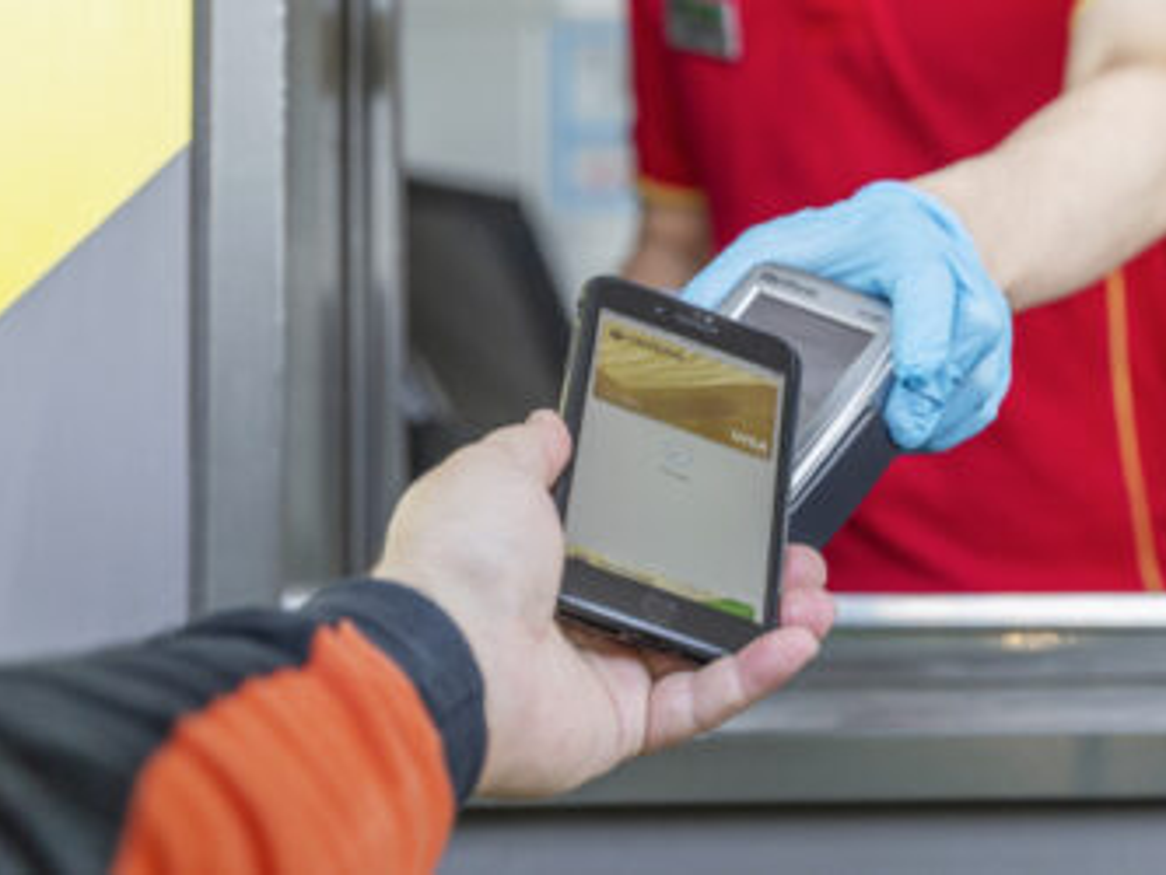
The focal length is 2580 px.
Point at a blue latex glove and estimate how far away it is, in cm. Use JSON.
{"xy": [915, 292], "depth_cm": 108.7}
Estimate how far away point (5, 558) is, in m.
1.190
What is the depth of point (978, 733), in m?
1.183
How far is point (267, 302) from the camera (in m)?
1.247
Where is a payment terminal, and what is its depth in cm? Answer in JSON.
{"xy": [828, 390], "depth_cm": 109.7}
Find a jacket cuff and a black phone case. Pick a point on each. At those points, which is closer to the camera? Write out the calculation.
Jacket cuff: at (421, 663), depth: about 86.9 cm
Black phone case: at (635, 596), depth: about 102.6 cm
Depths: 86.9 < 102.6
Closer: jacket cuff
